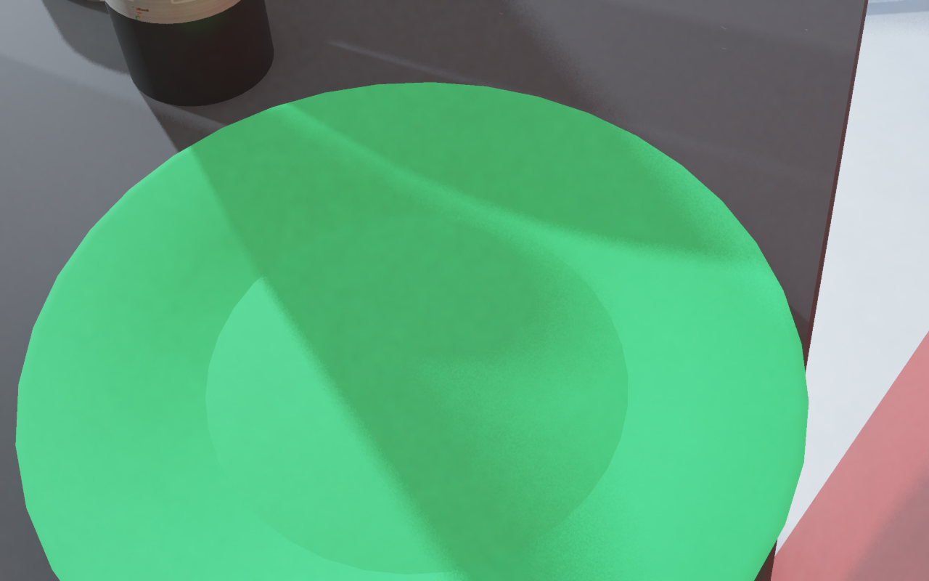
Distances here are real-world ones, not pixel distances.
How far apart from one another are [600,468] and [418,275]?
0.300 feet

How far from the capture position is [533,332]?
31.0cm

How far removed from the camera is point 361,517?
27.1cm

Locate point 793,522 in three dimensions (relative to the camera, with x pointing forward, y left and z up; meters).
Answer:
(0.919, -0.318, -0.224)

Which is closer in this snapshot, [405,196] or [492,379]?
[492,379]

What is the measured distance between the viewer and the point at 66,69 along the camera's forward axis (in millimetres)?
395

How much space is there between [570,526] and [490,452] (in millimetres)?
32

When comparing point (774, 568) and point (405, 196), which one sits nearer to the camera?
point (405, 196)

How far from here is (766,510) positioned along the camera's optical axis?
254 millimetres

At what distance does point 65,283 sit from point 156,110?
10.8 centimetres

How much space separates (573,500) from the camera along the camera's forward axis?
0.27 metres

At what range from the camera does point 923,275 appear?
1.11 meters

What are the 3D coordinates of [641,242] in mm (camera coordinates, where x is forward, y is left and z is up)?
(323, -60, 16)

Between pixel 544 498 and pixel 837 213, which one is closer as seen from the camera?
pixel 544 498

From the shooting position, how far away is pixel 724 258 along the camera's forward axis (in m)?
0.31

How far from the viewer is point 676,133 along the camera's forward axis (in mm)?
374

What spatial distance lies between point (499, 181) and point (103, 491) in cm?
16.8
